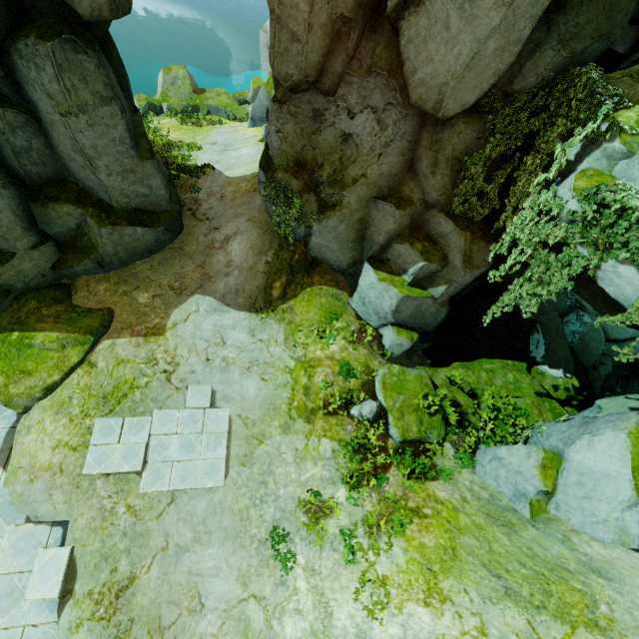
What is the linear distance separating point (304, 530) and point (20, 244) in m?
13.3

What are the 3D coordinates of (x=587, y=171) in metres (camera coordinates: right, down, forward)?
(6.12, -3.38, 7.29)

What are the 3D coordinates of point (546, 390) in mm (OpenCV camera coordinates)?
(9698, 3048, 13641)

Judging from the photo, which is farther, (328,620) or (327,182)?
(327,182)

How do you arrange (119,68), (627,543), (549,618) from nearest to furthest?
(549,618) < (627,543) < (119,68)

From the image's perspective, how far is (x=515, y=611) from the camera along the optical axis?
6.49 m

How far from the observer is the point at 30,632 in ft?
26.4

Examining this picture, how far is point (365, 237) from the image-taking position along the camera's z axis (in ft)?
36.3

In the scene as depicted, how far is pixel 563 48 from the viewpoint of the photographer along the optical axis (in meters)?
7.19

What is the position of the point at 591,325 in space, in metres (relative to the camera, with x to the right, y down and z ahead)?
(14.16, 0.34, 16.62)

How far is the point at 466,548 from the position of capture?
7812mm

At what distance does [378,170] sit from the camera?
1002 centimetres

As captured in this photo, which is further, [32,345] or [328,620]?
[32,345]

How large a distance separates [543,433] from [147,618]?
12.2m

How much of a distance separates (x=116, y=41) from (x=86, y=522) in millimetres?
81897

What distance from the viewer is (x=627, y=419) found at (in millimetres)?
7598

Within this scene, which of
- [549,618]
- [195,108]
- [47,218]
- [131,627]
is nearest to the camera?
[549,618]

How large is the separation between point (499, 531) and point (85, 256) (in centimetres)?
1588

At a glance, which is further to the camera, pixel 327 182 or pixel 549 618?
pixel 327 182

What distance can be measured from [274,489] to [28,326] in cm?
993

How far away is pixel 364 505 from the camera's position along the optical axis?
973cm

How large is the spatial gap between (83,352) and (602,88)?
53.2 ft

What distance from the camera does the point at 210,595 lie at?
8.61m
